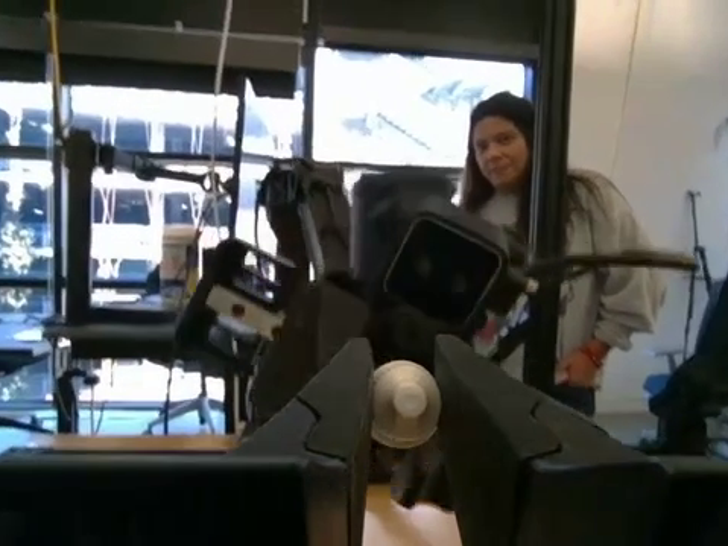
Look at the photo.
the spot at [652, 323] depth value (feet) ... 4
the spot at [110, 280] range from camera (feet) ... 11
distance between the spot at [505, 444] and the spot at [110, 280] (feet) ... 12
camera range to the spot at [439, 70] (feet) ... 11
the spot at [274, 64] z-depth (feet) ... 11
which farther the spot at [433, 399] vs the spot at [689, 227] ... spot at [689, 227]
